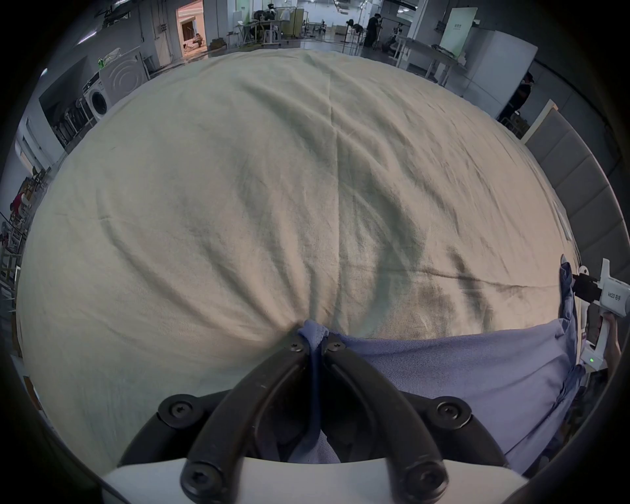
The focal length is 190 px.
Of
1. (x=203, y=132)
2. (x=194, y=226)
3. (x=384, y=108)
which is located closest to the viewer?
(x=194, y=226)

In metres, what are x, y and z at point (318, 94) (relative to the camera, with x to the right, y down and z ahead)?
(0.004, -0.202, 0.181)

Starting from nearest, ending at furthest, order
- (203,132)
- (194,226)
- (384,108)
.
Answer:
(194,226)
(203,132)
(384,108)

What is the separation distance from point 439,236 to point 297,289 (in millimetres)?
119

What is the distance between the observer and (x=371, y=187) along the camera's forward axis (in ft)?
0.439

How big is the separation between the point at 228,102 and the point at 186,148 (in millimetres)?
93

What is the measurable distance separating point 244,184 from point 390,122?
178 mm

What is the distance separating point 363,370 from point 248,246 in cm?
9.0

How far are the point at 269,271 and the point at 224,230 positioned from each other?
0.038 meters

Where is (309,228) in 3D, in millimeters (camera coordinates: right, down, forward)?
(-4, -16, 118)

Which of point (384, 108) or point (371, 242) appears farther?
point (384, 108)

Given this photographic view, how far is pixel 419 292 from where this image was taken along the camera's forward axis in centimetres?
11.2

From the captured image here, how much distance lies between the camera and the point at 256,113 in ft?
0.495

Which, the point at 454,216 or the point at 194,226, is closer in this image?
the point at 194,226

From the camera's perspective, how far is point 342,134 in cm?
14.3

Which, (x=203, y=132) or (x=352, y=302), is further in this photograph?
(x=203, y=132)

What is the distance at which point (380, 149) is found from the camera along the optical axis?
146 mm

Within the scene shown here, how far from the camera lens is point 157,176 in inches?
4.45

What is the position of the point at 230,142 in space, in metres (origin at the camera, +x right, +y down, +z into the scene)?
(-0.072, -0.093, 0.130)

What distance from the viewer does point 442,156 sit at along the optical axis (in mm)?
161

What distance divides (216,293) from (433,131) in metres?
0.299

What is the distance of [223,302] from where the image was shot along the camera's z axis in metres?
0.098

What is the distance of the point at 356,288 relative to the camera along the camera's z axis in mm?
113
